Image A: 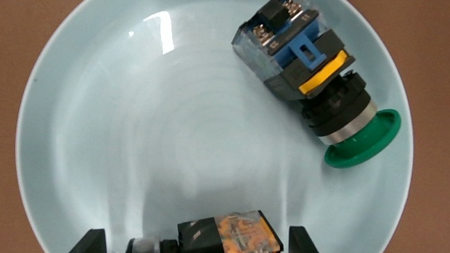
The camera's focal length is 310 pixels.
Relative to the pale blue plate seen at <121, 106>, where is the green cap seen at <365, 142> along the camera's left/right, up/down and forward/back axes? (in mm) 114 right, 17 down and 24 back
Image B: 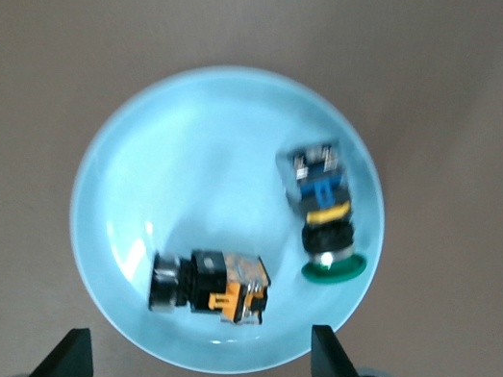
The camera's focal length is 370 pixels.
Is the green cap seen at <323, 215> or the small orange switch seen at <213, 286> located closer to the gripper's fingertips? small orange switch
